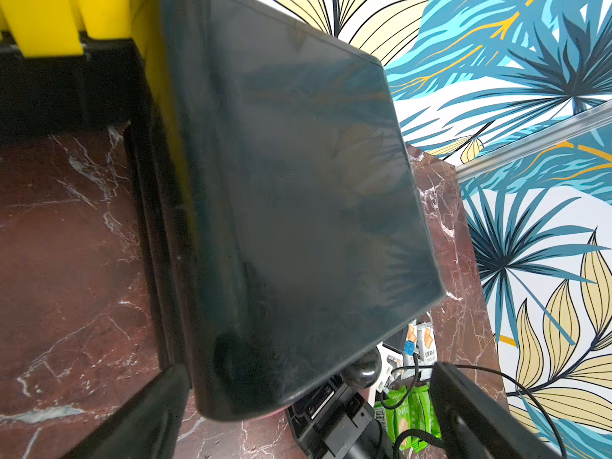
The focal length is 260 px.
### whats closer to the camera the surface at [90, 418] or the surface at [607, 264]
the surface at [90, 418]

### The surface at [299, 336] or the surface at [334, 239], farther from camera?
the surface at [334, 239]

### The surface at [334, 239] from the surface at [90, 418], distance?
0.233 meters

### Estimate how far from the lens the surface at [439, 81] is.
0.444 meters

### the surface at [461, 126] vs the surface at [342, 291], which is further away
the surface at [461, 126]

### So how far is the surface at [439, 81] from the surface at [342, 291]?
0.461 meters

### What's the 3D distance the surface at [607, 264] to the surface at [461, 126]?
0.408 meters

